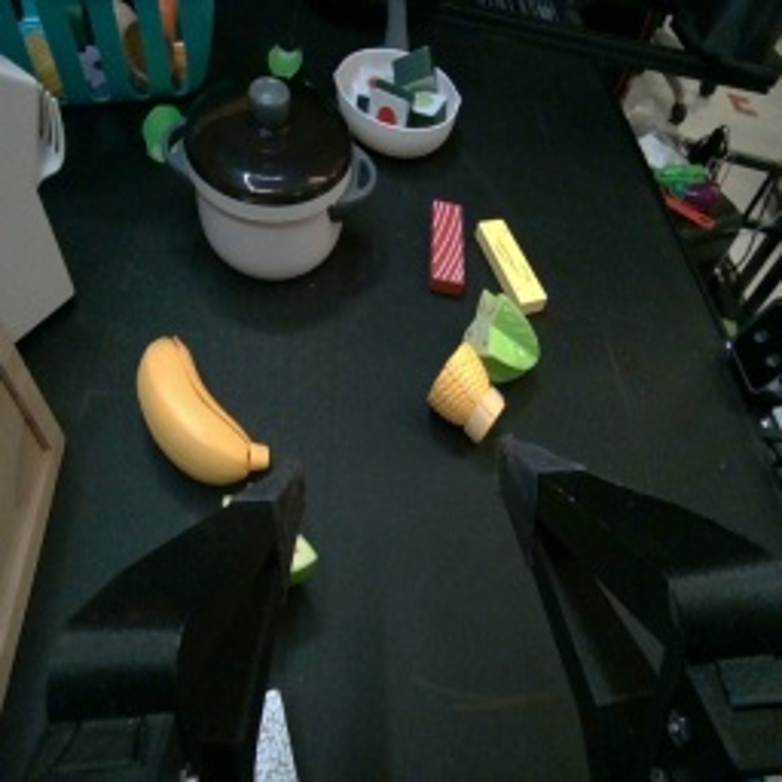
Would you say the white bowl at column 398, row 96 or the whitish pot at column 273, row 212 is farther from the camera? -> The white bowl.
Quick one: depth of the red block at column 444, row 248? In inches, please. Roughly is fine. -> 15 inches.
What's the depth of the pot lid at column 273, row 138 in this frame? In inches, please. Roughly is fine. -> 12 inches.
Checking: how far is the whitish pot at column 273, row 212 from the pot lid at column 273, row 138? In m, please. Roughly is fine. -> 0.04 meters.
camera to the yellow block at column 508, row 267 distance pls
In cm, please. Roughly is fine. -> 37 centimeters.
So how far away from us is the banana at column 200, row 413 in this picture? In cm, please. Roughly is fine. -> 26 centimeters.
